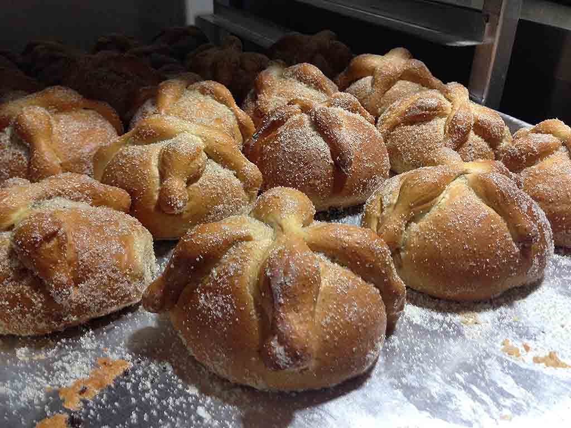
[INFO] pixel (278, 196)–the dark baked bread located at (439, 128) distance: 19 centimetres
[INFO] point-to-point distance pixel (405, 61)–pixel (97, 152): 28 centimetres
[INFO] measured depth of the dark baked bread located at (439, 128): 62 centimetres
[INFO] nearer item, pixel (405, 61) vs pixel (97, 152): Pixel (97, 152)
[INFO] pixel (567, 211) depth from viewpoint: 56 centimetres
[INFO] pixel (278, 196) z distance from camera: 49 centimetres
